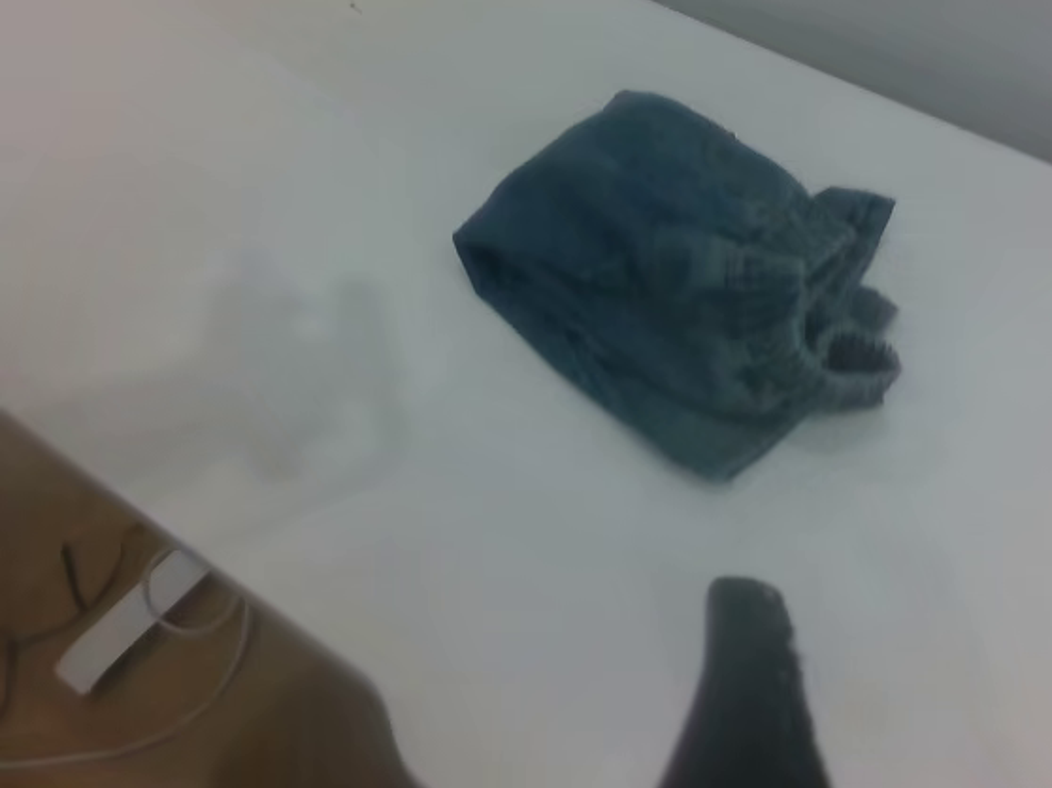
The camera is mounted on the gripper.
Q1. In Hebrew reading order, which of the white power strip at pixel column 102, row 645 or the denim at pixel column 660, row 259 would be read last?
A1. the white power strip

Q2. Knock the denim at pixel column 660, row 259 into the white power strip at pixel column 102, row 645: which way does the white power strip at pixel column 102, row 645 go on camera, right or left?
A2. left

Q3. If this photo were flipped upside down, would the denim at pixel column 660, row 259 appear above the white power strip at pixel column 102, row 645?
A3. no

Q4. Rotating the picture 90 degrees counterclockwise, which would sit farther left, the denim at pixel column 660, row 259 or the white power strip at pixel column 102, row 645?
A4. the denim

